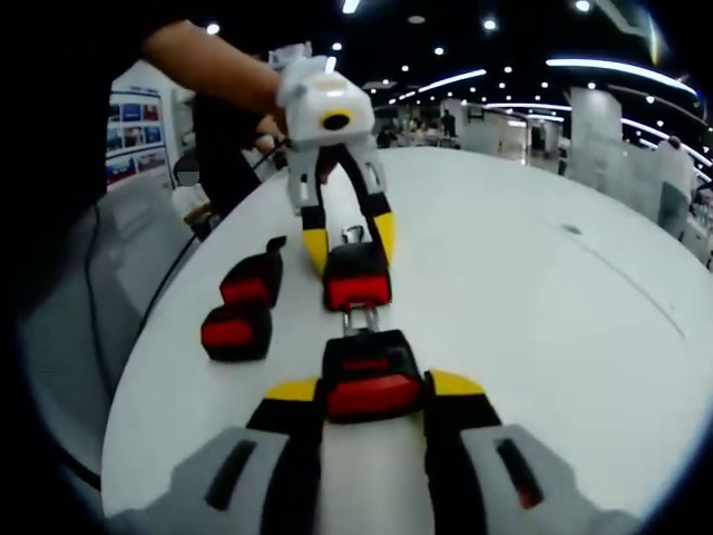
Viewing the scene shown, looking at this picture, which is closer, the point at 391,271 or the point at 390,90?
the point at 391,271

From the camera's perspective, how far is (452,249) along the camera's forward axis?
250 mm

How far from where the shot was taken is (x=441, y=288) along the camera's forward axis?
0.196m

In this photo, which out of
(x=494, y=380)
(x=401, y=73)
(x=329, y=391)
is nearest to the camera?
(x=329, y=391)

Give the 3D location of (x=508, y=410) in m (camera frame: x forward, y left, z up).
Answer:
(0.098, -0.082, -0.078)

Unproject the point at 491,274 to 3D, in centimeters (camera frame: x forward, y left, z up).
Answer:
(20.4, -12.3, -0.1)

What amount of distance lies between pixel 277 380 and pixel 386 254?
0.442 feet

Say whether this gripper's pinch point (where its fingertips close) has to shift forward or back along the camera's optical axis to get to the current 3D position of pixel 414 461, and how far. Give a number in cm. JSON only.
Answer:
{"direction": "back", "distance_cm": 3.9}

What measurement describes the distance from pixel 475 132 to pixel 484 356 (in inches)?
75.49

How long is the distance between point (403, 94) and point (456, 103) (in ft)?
4.251

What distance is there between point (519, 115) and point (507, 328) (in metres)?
5.892

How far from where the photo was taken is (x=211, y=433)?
9.7 centimetres

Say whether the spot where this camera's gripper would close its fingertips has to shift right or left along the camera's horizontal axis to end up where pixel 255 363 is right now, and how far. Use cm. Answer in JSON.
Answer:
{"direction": "left", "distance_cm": 8.1}

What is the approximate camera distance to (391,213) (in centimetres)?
20.8

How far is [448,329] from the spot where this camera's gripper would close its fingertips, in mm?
68

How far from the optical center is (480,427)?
59 millimetres

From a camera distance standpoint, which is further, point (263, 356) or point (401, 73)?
point (401, 73)

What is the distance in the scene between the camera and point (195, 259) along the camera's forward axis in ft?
1.026

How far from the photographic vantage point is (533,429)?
83mm

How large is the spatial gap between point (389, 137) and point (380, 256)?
569.9 cm

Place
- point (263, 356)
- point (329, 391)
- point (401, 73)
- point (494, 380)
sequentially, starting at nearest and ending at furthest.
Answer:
point (329, 391)
point (494, 380)
point (263, 356)
point (401, 73)

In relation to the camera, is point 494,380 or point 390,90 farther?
point 390,90

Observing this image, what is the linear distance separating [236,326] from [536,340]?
0.210m

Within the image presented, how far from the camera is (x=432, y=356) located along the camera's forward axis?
0.463 feet

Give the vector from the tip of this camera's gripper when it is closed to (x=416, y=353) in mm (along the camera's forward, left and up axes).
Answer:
(19, -30, 10)

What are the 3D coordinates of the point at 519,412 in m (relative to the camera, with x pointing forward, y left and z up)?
(0.095, -0.088, -0.079)

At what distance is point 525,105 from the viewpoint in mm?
3309
